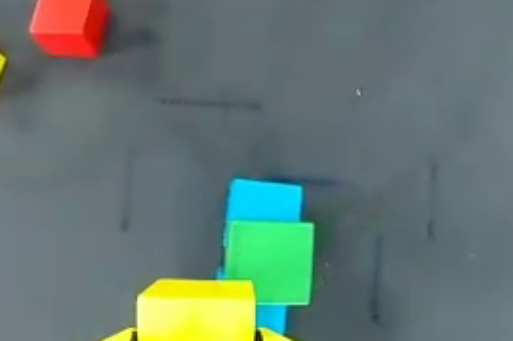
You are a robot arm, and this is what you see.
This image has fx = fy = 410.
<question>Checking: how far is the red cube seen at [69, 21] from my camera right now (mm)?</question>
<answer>It's roughly 178 mm from the lens.</answer>
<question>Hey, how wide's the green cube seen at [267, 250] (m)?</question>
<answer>Around 0.030 m, I'd say.</answer>
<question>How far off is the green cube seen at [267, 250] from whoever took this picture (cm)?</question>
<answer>Looks like 13.7 cm.</answer>
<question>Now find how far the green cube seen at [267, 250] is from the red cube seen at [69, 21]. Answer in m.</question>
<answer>About 0.142 m apart.</answer>
